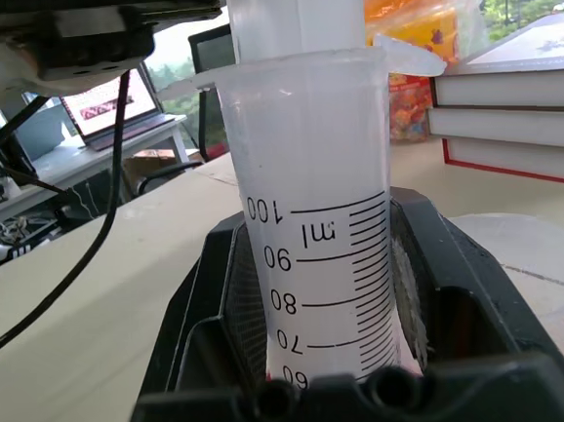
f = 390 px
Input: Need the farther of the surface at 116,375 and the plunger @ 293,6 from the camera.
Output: The farther one is the surface at 116,375.
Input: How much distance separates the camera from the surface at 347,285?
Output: About 0.08 m.
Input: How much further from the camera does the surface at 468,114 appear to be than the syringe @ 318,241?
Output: by 0.28 m
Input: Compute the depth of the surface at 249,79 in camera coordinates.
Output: Around 0.07 m.
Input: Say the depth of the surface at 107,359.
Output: The camera is 0.29 m from the surface at 107,359.
